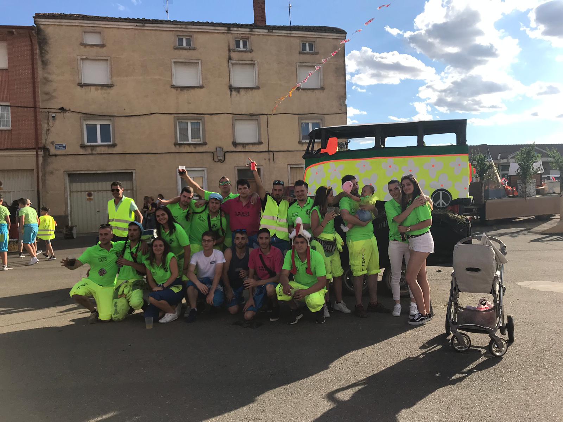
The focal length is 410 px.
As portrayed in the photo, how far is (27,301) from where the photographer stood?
677 cm

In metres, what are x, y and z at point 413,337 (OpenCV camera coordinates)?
(1.50, 1.44, 4.63)

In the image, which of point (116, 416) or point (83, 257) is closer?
point (116, 416)

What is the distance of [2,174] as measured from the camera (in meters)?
18.8

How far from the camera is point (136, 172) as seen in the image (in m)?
19.9

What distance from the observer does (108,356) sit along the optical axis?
4297 millimetres

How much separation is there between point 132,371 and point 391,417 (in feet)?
7.93

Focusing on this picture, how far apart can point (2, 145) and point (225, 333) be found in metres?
18.8

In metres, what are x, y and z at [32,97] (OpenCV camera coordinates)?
(-11.44, -5.20, 18.80)

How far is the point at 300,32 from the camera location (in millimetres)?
21641

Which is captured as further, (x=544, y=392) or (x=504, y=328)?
(x=504, y=328)

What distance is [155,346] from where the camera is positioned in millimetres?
4582

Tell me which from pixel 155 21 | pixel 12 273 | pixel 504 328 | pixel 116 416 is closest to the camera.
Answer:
pixel 116 416

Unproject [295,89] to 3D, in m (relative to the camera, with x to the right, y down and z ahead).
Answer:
(0.71, -6.39, 21.56)

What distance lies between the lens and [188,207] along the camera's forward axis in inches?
251

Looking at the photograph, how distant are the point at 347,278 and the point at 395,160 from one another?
2911 millimetres

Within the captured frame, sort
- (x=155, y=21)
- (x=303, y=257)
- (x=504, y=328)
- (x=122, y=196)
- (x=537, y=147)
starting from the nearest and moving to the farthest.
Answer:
1. (x=504, y=328)
2. (x=303, y=257)
3. (x=122, y=196)
4. (x=155, y=21)
5. (x=537, y=147)

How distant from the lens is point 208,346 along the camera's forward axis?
4.54 metres

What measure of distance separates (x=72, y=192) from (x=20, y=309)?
1464 cm

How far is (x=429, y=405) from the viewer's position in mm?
3145

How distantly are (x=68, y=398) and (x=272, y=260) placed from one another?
289 cm

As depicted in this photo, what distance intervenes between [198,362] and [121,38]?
65.1 feet

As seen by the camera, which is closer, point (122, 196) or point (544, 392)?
point (544, 392)
